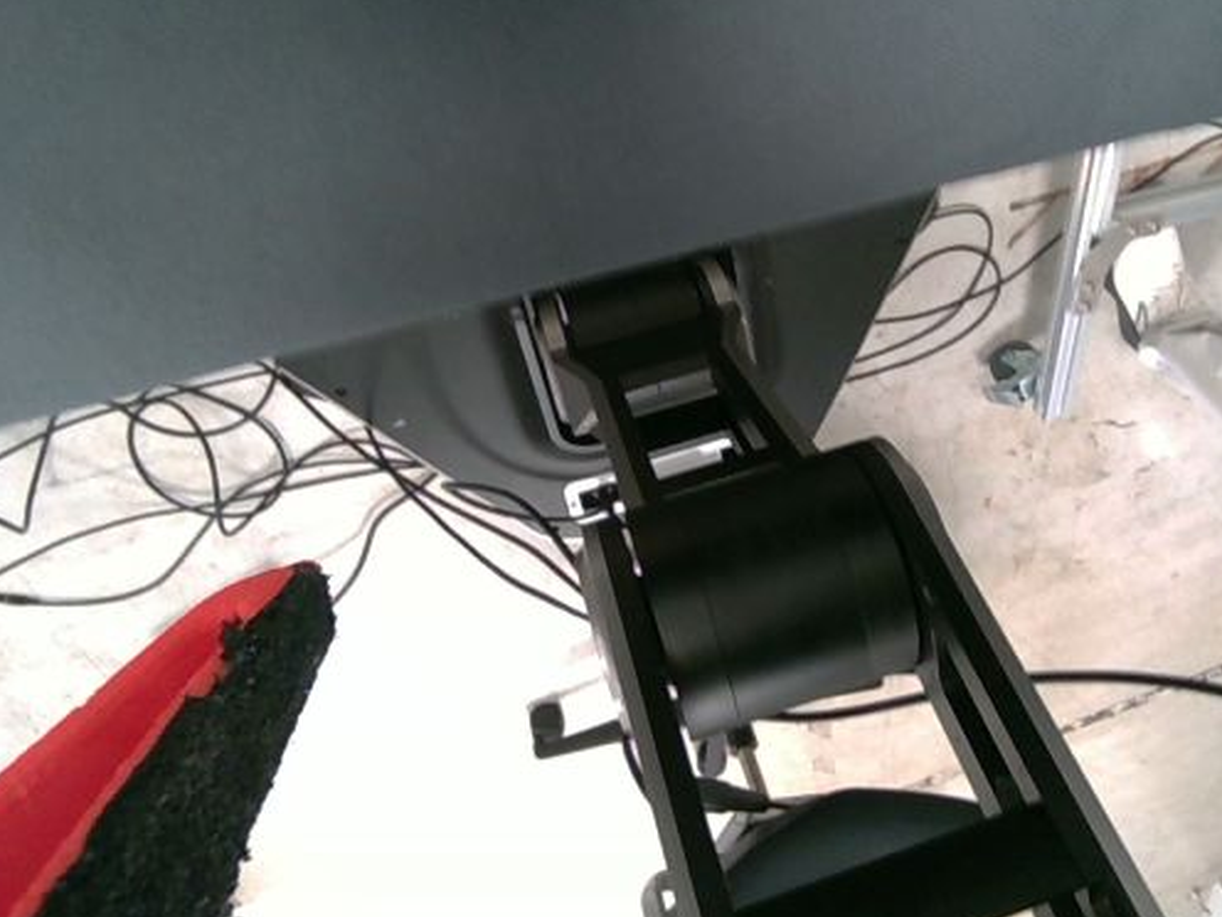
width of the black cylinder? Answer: 0.119 m
